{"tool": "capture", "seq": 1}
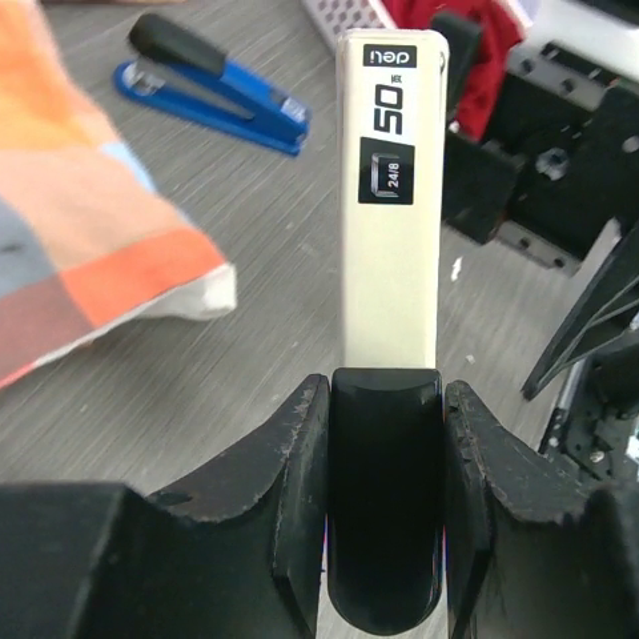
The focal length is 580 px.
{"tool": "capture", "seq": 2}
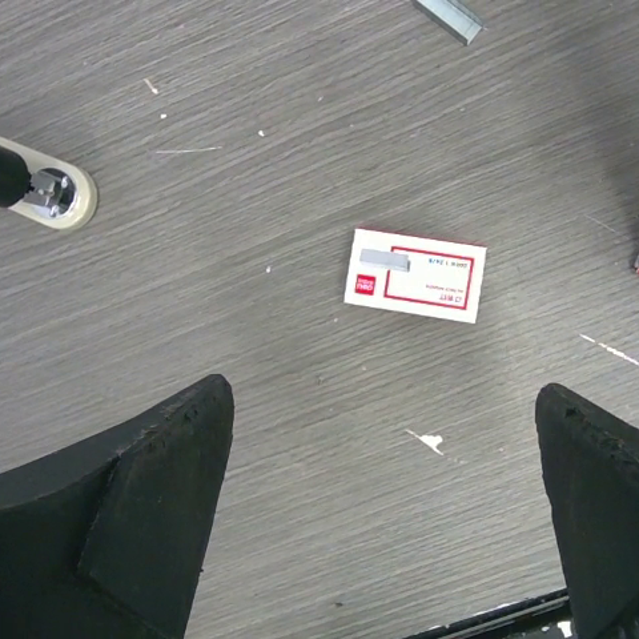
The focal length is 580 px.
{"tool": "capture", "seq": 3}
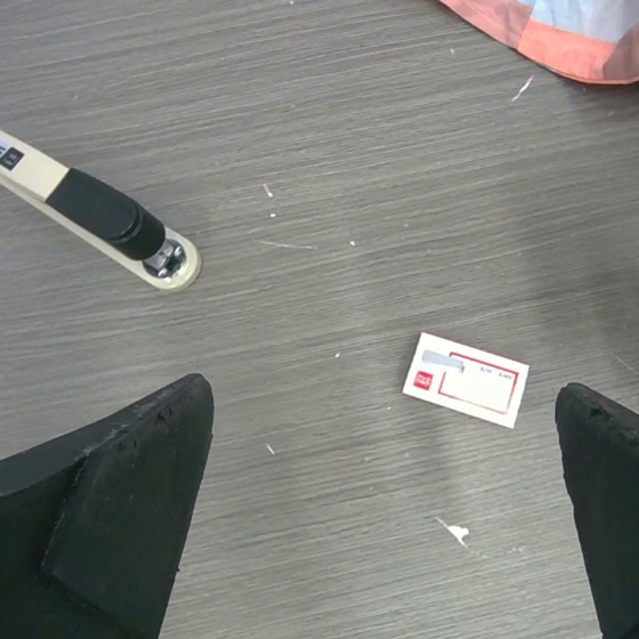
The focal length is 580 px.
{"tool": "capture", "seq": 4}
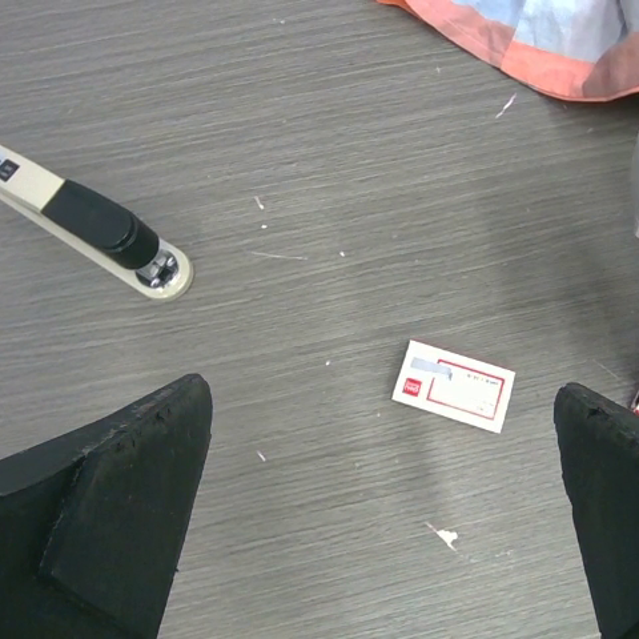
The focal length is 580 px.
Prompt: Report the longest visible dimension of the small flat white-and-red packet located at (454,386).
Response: around 2.7 inches

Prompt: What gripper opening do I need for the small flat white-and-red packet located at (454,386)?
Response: around 1.5 inches

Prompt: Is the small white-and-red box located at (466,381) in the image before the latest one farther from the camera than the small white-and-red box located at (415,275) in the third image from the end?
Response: yes

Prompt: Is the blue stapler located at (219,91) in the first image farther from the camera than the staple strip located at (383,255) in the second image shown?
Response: yes

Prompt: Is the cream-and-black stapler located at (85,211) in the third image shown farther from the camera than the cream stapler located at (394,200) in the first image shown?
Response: yes

